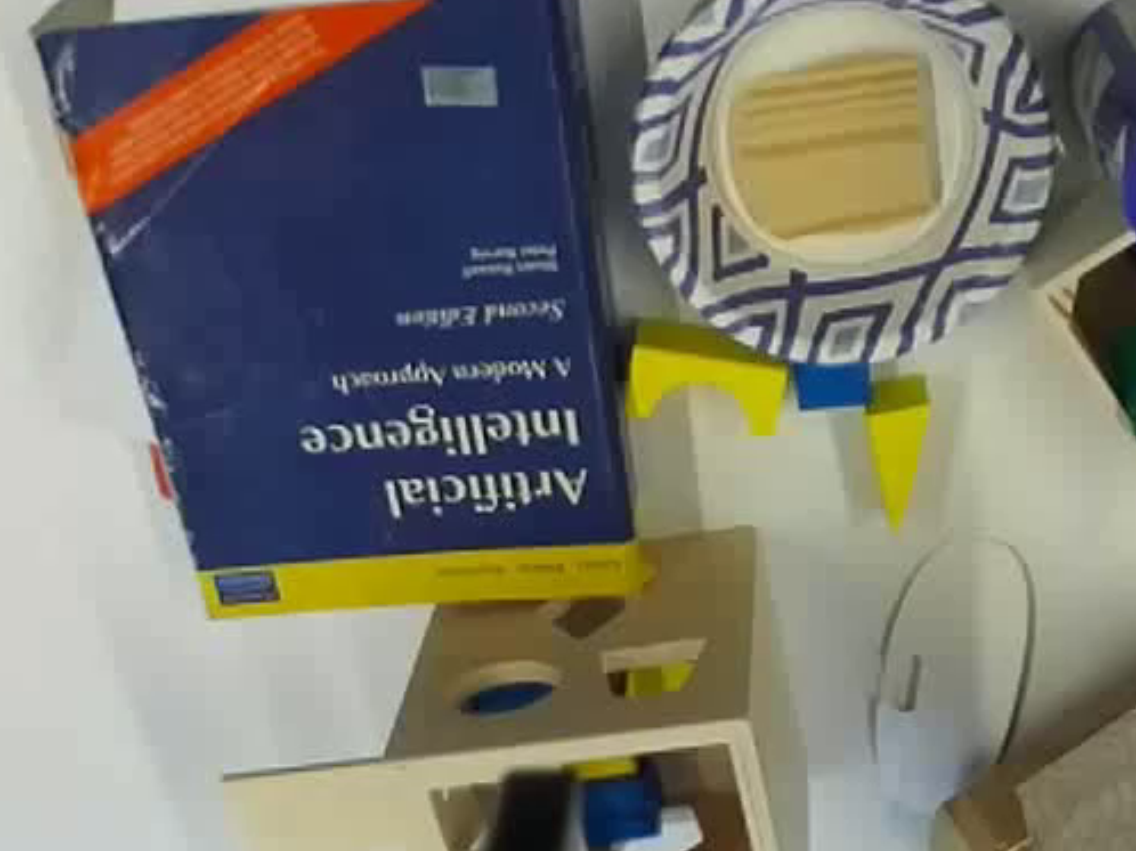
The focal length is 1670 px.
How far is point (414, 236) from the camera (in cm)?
61.4
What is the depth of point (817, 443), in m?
0.71
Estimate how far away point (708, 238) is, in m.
0.63
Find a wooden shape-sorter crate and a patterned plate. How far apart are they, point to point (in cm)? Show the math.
Wooden shape-sorter crate: at (607, 662), depth ≈ 64.9 cm
Patterned plate: at (699, 227), depth ≈ 62.9 cm
Gap across the image ≈ 16.8 cm
Depth gap = 64.9 - 62.9 = 2.0 cm
Distance = √(gap across the image² + depth gap²) = √(16.8² + 2.0²) = 16.9 cm
